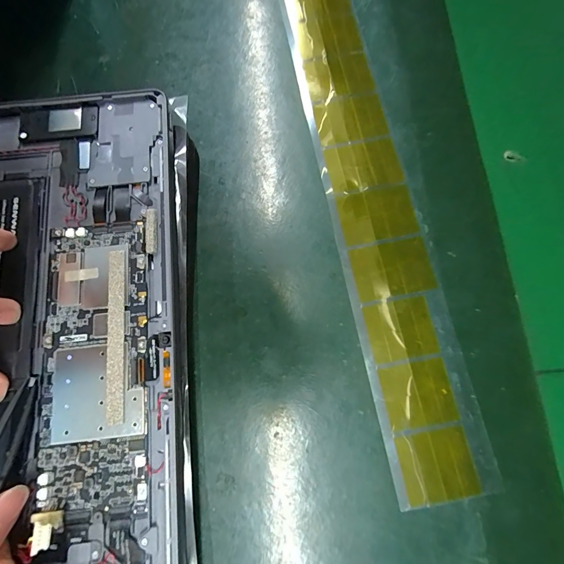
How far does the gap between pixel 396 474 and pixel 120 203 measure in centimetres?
18.8

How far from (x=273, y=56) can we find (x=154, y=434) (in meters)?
0.230

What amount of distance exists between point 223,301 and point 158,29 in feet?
0.624

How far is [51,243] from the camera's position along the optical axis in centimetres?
14.9

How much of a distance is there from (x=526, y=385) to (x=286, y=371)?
0.121 metres

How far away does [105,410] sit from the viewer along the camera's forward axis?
135 mm

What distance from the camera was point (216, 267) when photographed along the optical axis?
176mm

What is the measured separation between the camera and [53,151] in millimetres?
159

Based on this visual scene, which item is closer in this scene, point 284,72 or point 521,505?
point 521,505

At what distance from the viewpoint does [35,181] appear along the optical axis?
0.508 feet

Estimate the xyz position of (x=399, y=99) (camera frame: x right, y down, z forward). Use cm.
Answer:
(7.5, -11.6, 19.1)

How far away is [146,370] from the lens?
13.9cm

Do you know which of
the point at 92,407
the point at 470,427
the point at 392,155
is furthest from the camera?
the point at 392,155

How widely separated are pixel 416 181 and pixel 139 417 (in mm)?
185

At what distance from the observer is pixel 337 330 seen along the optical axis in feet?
0.547

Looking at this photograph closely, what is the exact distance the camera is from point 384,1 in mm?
203

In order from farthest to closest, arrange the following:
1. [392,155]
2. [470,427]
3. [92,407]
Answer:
[392,155], [470,427], [92,407]

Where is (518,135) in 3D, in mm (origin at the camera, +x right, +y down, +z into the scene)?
(603, -374, 771)

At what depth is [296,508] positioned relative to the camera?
0.153m

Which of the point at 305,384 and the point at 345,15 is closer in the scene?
the point at 305,384

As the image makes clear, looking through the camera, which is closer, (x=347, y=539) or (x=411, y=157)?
(x=347, y=539)

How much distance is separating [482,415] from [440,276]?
0.233ft

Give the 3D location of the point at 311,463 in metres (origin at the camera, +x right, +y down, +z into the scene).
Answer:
(0.014, 0.087, 0.156)
